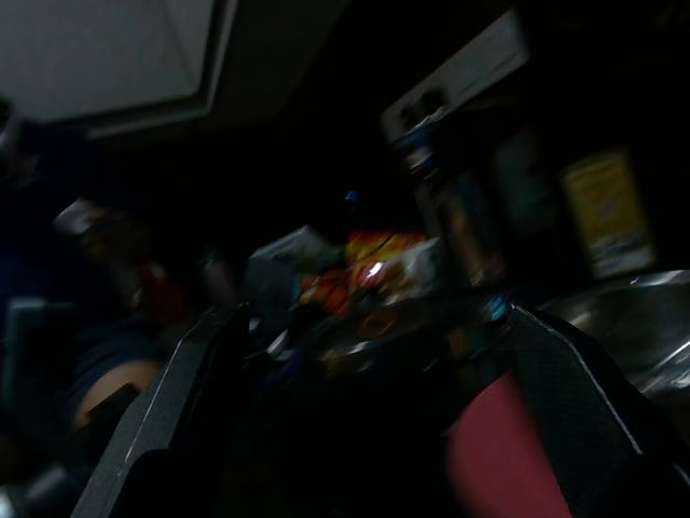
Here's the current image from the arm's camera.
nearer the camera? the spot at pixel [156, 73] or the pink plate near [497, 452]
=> Of the spot at pixel [156, 73] and the pink plate near [497, 452], the one in front from the camera's view is the pink plate near [497, 452].
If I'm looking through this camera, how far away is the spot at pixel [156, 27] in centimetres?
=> Seen from the camera, the spot at pixel [156, 27] lies at a depth of 94.4cm.
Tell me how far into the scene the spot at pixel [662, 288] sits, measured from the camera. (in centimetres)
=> The depth of the spot at pixel [662, 288] is 27.0cm.
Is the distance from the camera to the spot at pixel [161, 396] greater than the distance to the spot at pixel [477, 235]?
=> no
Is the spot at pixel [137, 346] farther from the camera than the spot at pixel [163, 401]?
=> yes
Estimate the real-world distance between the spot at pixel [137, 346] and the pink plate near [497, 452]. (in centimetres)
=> The segment joining the spot at pixel [137, 346] and the pink plate near [497, 452] has a length of 74.7cm.
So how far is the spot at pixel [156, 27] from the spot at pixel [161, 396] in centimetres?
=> The actual distance between the spot at pixel [156, 27] and the spot at pixel [161, 396] is close to 107.5cm.
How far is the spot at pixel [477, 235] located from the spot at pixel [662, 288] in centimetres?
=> The spot at pixel [662, 288] lies at a distance from the spot at pixel [477, 235] of about 26.9cm.
